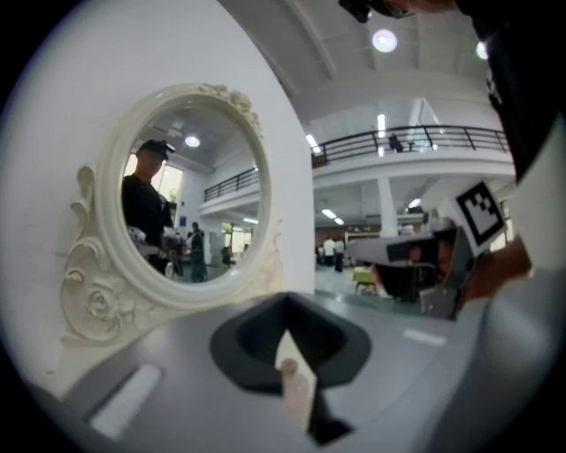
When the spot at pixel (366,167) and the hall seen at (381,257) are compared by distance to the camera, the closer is the hall seen at (381,257).
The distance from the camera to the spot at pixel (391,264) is 0.12 m.
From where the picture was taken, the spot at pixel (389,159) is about 3.73 m away.
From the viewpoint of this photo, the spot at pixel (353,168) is 4.26 m away.
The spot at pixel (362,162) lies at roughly 4.13 m from the camera.
